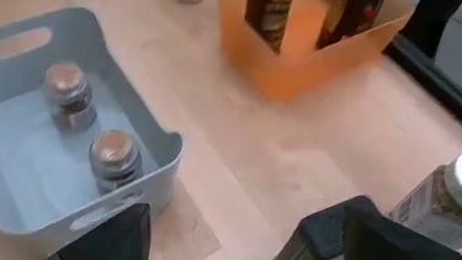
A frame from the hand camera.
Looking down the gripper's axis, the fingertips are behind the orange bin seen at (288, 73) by 28.7 centimetres.
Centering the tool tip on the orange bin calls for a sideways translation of 6.6 centimetres to the right.
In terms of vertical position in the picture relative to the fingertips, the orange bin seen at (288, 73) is further up.
